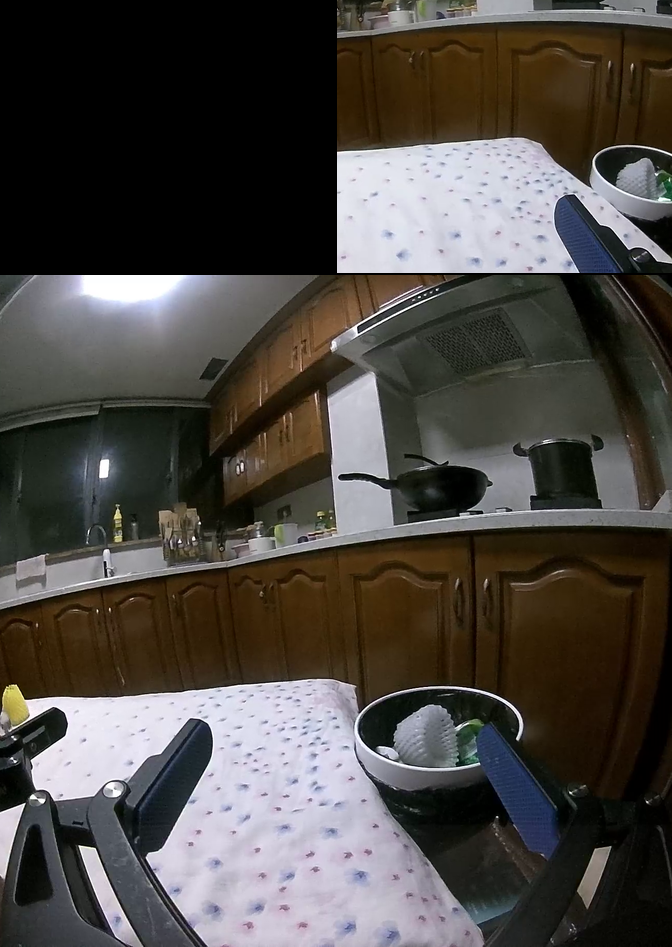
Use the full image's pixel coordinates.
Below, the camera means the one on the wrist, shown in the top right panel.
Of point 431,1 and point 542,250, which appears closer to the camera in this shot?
point 542,250

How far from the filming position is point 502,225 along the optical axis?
32.7cm

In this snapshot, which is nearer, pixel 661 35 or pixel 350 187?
pixel 350 187

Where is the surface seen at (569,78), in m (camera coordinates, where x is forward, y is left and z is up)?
(0.854, -0.216, 0.180)

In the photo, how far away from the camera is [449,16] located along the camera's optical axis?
151.3 centimetres

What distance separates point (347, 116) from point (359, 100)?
125mm

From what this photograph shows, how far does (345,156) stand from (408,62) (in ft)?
3.050

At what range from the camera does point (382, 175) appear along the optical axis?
0.422m

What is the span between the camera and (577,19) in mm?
756

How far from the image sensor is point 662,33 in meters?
0.643

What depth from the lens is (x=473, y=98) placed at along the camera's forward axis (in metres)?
1.109

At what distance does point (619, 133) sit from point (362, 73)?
1.400 meters

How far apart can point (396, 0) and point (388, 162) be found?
150.3cm

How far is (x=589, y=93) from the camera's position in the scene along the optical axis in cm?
83.0

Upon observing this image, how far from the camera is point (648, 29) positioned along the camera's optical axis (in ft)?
2.177

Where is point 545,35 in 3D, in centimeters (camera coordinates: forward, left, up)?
(85.2, -14.4, 32.3)

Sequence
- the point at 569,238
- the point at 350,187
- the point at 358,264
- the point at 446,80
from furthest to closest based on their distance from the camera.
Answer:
the point at 446,80 → the point at 350,187 → the point at 358,264 → the point at 569,238
